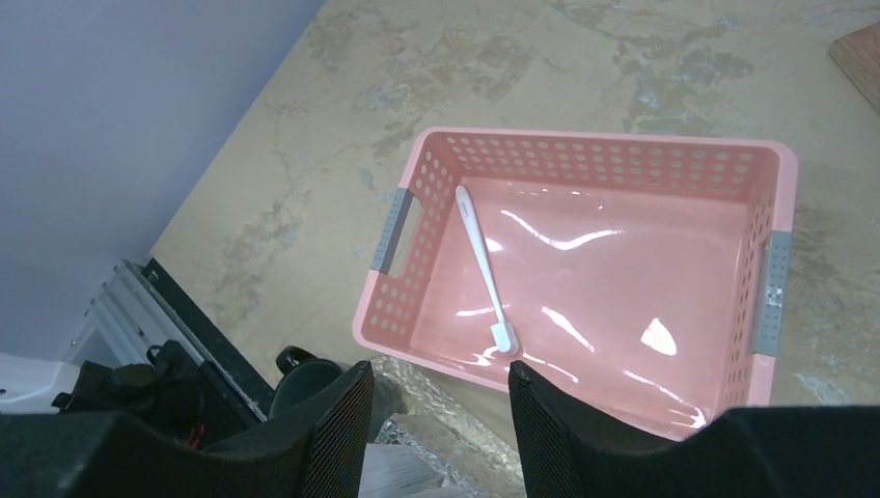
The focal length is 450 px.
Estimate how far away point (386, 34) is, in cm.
62.0
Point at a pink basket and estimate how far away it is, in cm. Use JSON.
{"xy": [601, 140], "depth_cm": 35.2}
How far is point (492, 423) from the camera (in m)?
0.396
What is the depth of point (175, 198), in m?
0.696
